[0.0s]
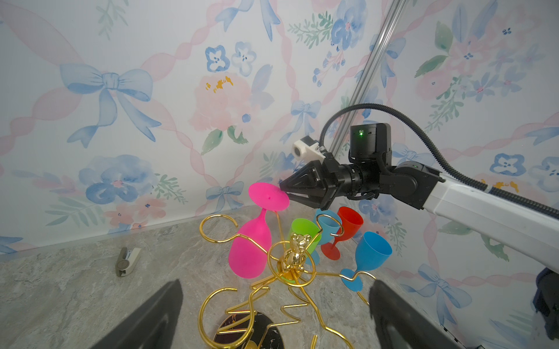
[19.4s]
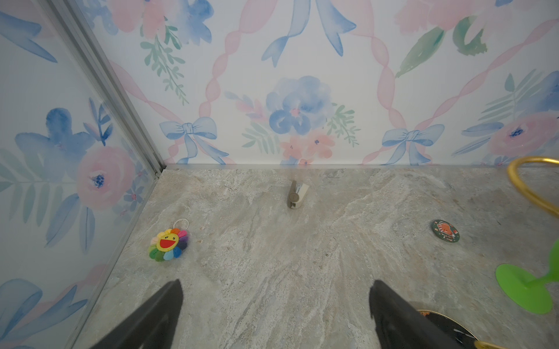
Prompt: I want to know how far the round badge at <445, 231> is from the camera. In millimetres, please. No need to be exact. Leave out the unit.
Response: 402

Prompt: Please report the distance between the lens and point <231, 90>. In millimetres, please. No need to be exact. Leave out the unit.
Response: 424

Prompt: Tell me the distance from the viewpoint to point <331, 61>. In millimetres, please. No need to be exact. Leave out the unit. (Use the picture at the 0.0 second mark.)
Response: 673

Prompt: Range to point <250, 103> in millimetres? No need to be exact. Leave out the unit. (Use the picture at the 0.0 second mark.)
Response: 593

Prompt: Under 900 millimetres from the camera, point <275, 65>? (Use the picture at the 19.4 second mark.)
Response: yes

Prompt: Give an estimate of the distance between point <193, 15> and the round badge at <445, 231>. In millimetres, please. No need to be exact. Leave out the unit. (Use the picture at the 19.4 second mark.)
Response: 612

